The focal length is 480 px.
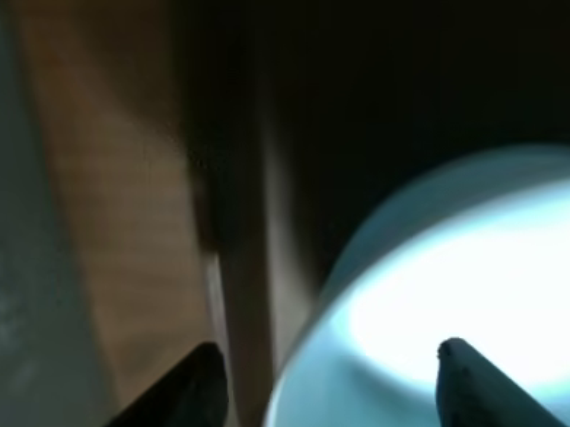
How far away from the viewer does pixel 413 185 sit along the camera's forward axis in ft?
0.39

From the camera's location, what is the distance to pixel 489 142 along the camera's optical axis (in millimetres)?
112

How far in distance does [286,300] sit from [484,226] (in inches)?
2.33

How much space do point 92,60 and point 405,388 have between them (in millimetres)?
122

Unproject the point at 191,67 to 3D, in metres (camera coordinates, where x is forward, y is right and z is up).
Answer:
(0.114, -0.022, 0.035)

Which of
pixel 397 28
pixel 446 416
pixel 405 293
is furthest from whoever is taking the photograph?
pixel 405 293

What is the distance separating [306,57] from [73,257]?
0.09 m

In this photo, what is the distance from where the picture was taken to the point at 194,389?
0.250 ft

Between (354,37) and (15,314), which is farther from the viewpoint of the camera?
(15,314)

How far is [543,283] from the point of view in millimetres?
120

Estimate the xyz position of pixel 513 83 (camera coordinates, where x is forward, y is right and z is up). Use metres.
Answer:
(0.105, 0.053, 0.030)

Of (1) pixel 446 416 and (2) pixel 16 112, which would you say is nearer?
(1) pixel 446 416

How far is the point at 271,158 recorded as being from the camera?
12.1 centimetres

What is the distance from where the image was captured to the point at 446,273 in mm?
122

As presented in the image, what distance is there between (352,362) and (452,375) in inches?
2.41

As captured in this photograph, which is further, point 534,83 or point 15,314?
point 15,314

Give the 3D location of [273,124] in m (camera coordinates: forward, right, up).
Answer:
(0.117, -0.003, 0.022)

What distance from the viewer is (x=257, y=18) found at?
107mm

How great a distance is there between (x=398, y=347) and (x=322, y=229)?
0.133 ft

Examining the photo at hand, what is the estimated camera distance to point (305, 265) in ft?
0.44

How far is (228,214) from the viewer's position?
12.9 cm

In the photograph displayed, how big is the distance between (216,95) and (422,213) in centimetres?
5.7

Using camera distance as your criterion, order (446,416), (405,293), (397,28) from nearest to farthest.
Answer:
(446,416)
(397,28)
(405,293)
